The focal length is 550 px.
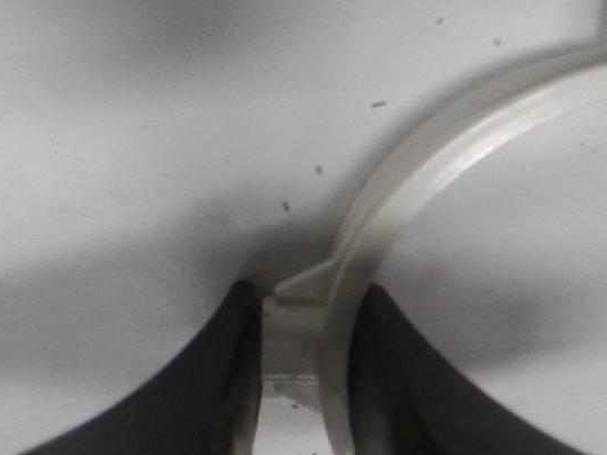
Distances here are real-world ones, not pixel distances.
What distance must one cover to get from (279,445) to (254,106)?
0.276ft

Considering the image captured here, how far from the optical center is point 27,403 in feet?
0.424

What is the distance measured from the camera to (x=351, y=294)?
0.386 feet

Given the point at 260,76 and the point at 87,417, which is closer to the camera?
the point at 260,76

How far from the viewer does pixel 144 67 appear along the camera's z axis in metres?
0.106

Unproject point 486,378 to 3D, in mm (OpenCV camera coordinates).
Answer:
(46, 38, 141)

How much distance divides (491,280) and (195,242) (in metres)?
0.070

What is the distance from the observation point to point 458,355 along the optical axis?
137mm

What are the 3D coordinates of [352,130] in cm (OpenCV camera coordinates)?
(1.0, -2.0, 11.5)

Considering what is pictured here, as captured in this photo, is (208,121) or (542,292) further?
(542,292)

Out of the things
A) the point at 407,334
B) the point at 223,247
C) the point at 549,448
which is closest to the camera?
the point at 549,448

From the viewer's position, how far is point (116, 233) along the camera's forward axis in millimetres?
117

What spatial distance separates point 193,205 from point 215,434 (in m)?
0.058

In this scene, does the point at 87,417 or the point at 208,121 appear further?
the point at 87,417

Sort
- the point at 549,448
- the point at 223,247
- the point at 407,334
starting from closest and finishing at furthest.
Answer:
the point at 549,448, the point at 407,334, the point at 223,247

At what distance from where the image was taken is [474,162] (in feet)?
0.361

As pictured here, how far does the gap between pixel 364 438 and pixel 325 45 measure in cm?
7.8

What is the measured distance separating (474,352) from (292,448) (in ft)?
0.168

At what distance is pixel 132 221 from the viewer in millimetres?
117

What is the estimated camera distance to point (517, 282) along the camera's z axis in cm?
13.2

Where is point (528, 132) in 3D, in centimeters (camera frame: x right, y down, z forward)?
(4.9, -2.1, 11.9)

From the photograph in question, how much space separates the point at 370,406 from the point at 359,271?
0.087 ft

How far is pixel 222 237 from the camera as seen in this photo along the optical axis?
0.120 meters
